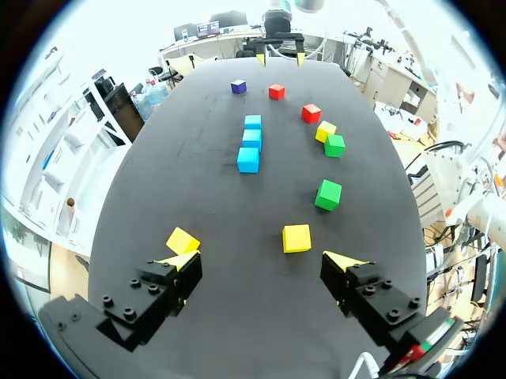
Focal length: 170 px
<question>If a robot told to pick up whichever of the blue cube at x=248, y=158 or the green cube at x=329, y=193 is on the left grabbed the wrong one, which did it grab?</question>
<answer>the green cube</answer>
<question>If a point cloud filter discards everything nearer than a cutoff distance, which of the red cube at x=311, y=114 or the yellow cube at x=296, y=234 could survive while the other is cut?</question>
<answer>the red cube</answer>
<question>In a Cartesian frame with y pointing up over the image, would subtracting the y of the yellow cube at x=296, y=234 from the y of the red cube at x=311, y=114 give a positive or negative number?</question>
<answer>positive</answer>
